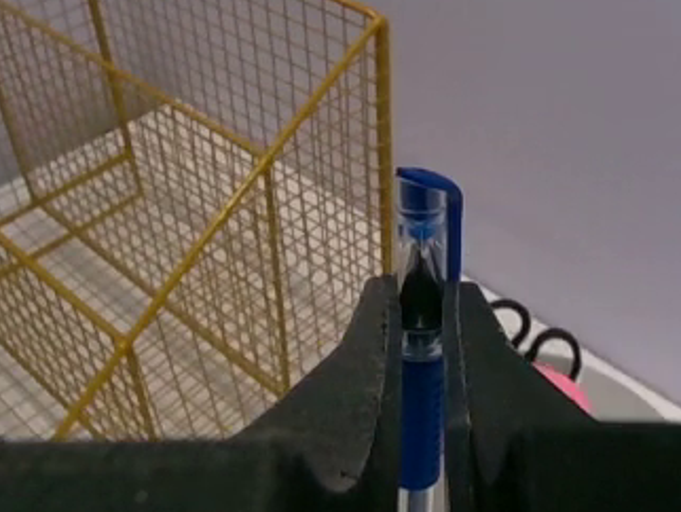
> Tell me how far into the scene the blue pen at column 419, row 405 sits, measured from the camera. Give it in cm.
13.4 cm
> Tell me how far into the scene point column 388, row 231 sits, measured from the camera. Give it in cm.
42.9 cm
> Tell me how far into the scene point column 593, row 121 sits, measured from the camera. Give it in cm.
40.7 cm
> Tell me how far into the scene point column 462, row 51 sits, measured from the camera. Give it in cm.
44.9 cm
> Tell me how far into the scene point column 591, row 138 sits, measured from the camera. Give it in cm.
41.5 cm
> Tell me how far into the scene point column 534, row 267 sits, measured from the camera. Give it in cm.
50.3 cm
